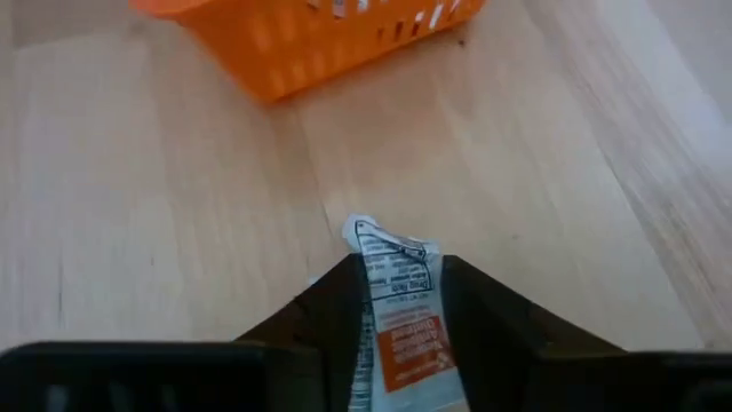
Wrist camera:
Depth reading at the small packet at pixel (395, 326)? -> I'd estimate 4 in.
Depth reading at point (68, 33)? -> I'd estimate 5 in.
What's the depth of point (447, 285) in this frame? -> It's about 4 in away.
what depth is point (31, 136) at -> Its depth is about 5 in.
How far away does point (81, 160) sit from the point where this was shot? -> 5 in or so.
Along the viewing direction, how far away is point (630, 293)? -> I'd say 4 in.
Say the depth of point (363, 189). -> Looks like 5 in.
